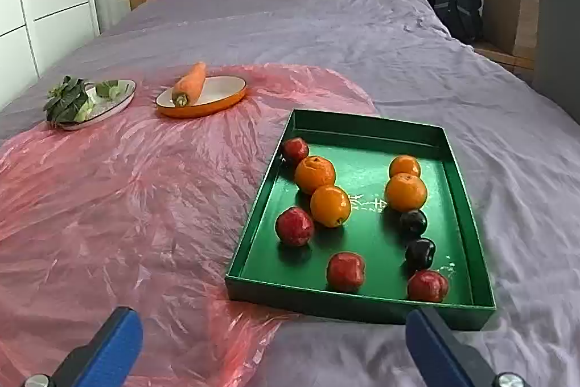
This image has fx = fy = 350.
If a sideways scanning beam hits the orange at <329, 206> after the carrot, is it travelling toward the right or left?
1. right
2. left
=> 1
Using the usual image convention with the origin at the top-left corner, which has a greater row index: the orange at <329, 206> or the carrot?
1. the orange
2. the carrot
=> 1
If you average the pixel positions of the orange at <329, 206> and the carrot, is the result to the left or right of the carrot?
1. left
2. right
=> 2
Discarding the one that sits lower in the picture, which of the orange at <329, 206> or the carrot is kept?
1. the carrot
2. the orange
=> 1
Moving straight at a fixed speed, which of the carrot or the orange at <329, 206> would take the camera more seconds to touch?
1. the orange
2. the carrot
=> 2
